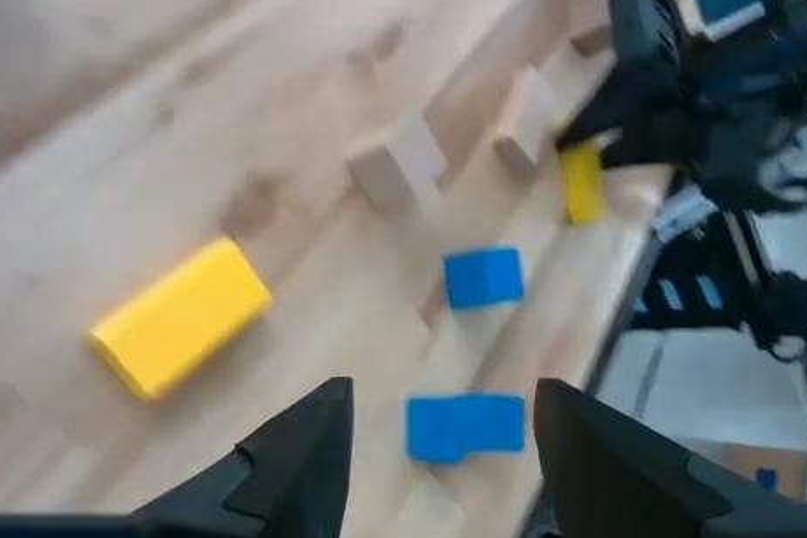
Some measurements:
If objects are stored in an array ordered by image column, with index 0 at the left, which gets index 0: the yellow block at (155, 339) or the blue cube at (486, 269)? the yellow block
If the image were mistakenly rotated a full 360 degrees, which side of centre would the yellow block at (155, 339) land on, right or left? left
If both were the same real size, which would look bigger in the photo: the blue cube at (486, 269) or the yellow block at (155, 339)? the yellow block
